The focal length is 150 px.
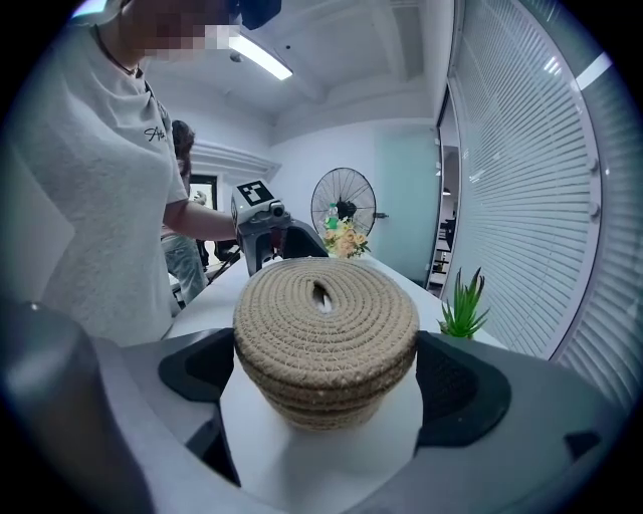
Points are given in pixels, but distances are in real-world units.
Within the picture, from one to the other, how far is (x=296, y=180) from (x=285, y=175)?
0.325 m

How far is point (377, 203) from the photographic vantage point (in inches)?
80.49

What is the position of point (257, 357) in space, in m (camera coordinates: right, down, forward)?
(-0.037, 0.056, 0.072)

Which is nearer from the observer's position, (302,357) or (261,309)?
(302,357)

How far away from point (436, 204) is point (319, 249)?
216.3 cm

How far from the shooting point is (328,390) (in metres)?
0.061

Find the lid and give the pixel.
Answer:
(327, 302)

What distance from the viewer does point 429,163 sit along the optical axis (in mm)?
1559

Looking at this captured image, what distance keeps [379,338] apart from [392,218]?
2225mm

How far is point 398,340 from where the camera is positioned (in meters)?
0.079

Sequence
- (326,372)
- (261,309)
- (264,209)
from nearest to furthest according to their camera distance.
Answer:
1. (326,372)
2. (261,309)
3. (264,209)

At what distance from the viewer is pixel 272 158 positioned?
9.156 ft

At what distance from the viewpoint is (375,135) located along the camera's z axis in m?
1.790

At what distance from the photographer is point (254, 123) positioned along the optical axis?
2311 mm

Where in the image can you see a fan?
[347, 200]

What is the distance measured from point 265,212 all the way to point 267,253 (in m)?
0.082

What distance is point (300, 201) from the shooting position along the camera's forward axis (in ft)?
8.790

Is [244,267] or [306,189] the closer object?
[244,267]

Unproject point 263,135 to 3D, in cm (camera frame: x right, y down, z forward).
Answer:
(-126.0, -263.0, 257.7)
